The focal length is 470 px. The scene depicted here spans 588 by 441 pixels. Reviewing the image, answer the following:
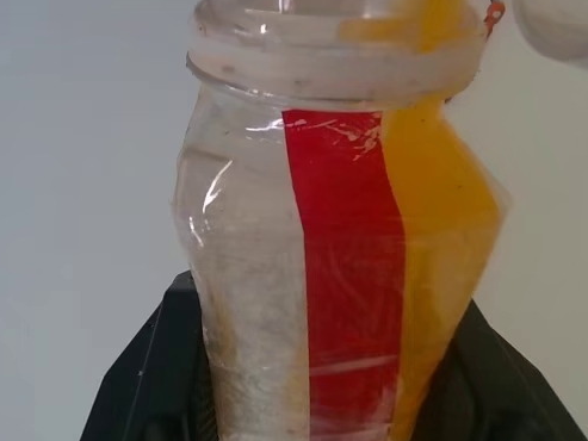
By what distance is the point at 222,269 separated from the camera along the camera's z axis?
6.1cm

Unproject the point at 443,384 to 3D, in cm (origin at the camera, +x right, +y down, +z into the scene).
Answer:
(2.1, 2.3, 6.7)

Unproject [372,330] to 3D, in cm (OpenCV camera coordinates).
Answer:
(1.0, 1.4, 6.2)

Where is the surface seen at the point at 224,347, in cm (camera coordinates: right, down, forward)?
(-1.0, 1.8, 6.6)

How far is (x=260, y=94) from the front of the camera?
6.4 cm

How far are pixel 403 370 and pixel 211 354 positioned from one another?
0.090ft

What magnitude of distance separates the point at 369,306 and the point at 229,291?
0.060 ft

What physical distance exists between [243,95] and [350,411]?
0.153 ft

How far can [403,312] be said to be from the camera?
6.2 centimetres

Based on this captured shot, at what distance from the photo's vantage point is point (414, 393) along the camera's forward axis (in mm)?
68

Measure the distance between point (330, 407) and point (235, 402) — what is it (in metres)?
0.014

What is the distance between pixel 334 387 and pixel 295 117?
0.037m

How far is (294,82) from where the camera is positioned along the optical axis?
6.3 cm

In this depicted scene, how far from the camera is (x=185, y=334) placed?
6.7 centimetres

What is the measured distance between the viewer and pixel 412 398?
69mm

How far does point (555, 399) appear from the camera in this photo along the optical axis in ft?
0.211

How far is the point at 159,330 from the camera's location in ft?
0.224
